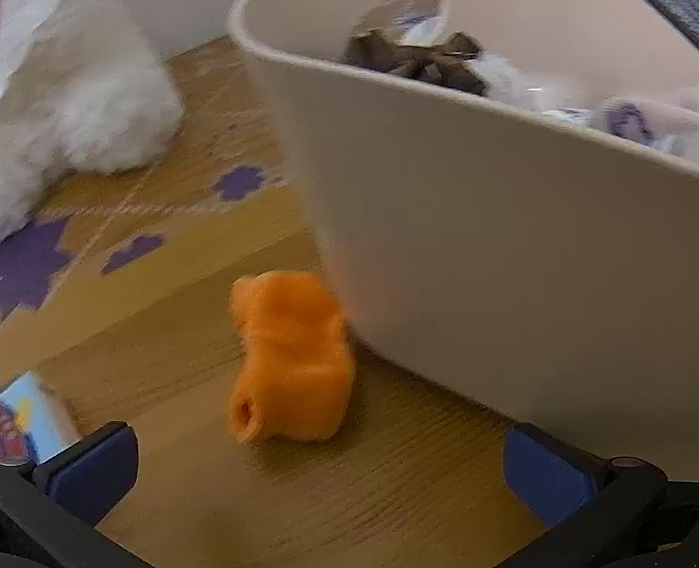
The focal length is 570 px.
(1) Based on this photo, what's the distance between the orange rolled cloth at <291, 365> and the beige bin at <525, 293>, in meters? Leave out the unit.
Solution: 0.083
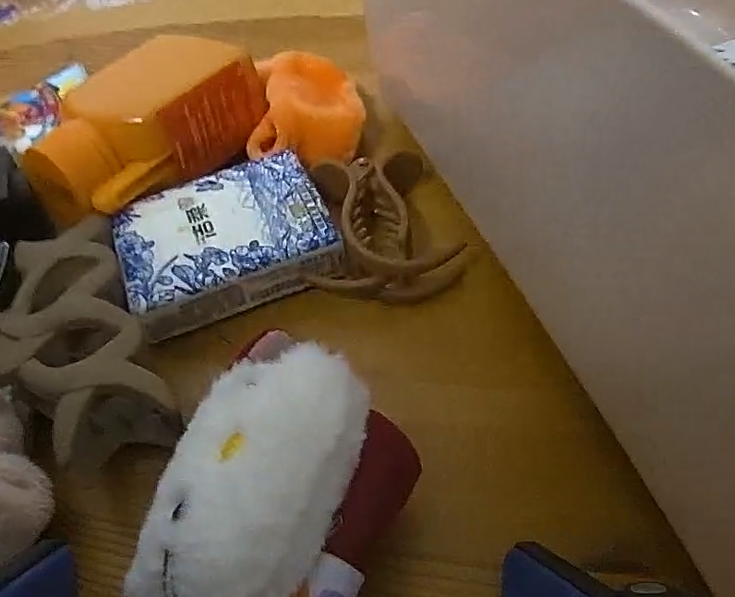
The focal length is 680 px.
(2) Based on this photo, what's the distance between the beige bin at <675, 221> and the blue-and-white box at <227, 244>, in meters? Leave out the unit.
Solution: 0.128
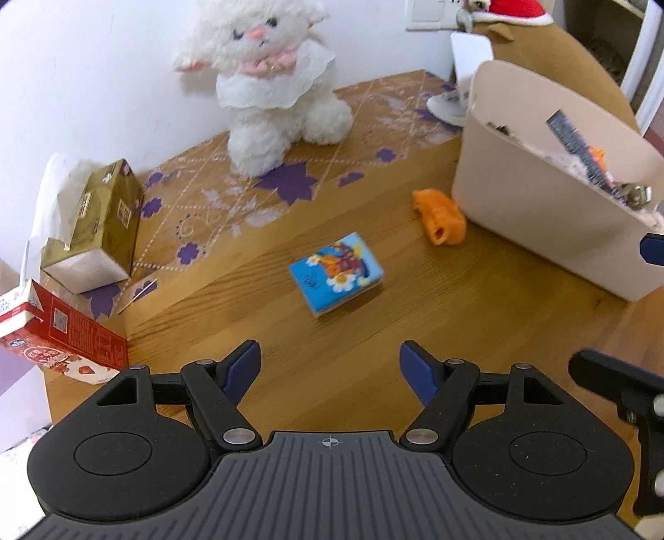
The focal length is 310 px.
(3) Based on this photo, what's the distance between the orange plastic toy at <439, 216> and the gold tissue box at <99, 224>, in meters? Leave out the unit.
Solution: 0.326
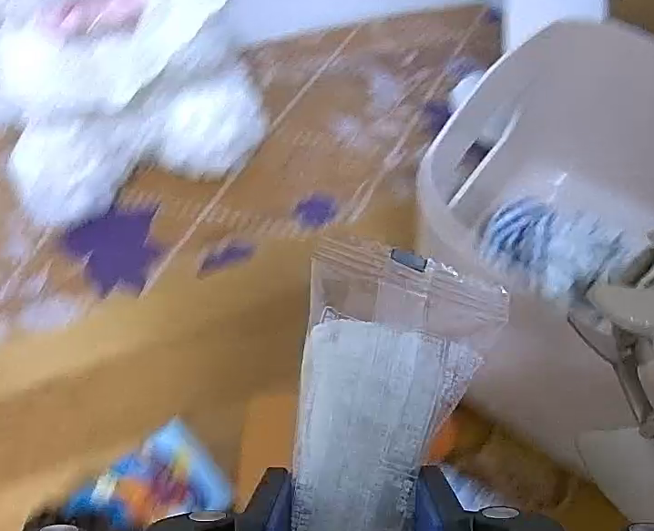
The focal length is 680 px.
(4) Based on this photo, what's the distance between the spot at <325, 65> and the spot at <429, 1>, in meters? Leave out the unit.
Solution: 0.127
